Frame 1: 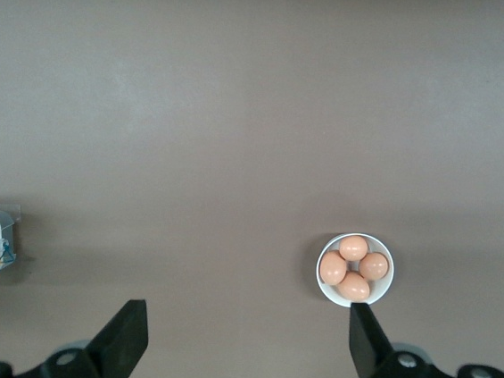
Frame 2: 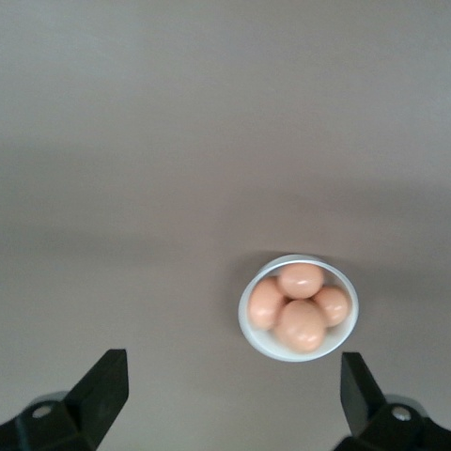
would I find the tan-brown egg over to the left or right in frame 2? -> right
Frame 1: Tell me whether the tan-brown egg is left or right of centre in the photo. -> right
